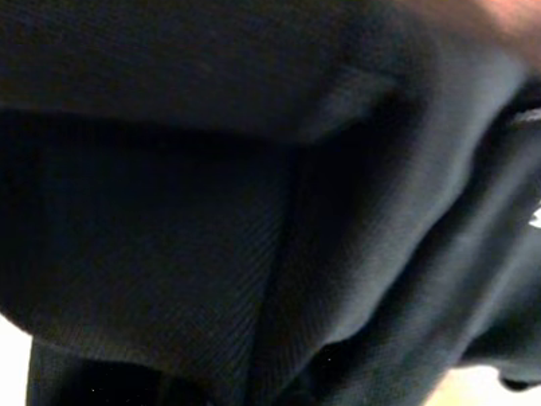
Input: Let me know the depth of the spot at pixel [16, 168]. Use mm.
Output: 129
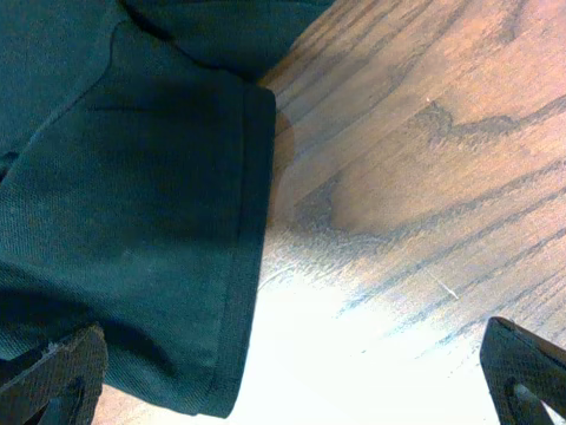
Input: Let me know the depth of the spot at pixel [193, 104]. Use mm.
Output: 171
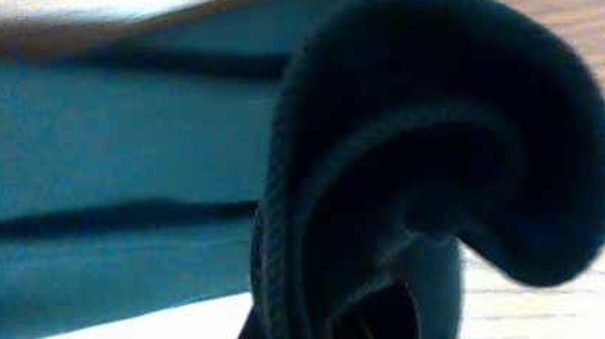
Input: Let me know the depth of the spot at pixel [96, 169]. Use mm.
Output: 193
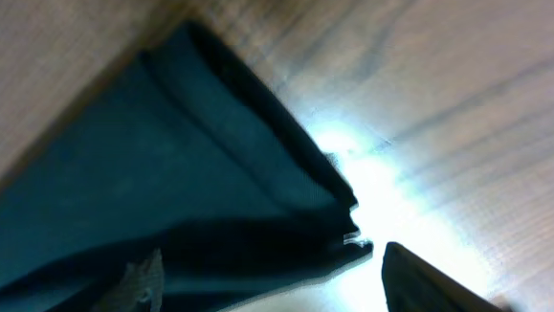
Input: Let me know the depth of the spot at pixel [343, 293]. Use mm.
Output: 203
